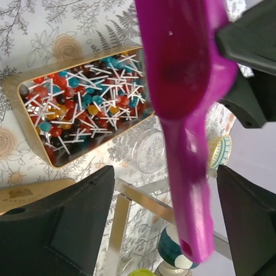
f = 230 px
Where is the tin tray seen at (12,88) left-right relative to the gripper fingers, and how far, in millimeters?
left by 161 mm
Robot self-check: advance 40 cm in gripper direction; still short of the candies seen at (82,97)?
nope
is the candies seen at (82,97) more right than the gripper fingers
nope
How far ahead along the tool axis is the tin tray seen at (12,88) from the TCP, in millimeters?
approximately 109 mm
